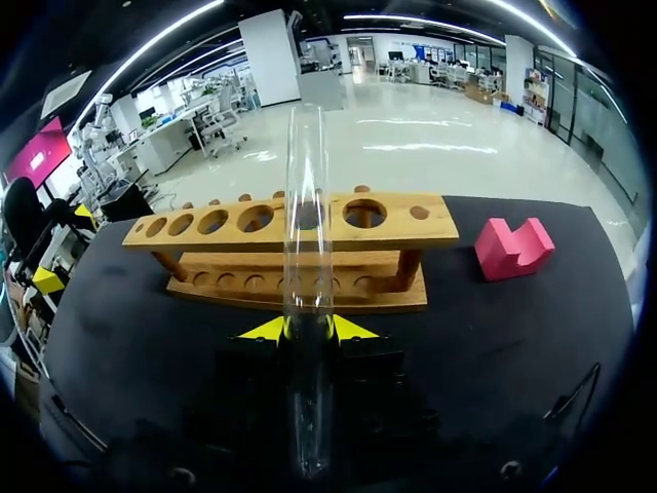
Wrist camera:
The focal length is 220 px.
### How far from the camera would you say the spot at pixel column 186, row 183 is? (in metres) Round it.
2.3 m

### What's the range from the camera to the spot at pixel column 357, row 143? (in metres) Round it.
2.2 m

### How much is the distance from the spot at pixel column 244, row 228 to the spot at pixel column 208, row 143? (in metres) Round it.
3.6 m

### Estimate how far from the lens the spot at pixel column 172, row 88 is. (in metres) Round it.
4.0 m

